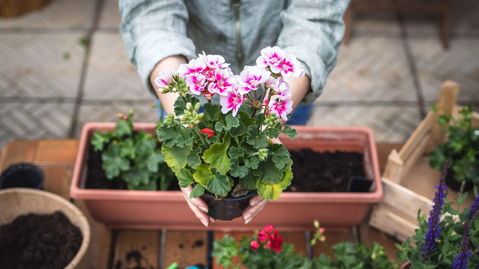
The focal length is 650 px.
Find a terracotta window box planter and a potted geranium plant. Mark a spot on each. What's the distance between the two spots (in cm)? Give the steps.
Terracotta window box planter: at (276, 211), depth ≈ 148.1 cm
Potted geranium plant: at (230, 130), depth ≈ 110.2 cm
Offset in the image plane ≈ 20.8 cm
Depth offset = 148.1 - 110.2 = 37.9 cm
Total distance = sqrt(offset in the image plane^2 + depth offset^2) = sqrt(20.8^2 + 37.9^2) = 43.2 cm
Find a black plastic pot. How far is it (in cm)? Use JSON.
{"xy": [226, 206], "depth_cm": 117.5}
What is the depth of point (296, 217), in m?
1.501
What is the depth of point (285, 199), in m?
1.436
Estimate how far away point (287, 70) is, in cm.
103.3
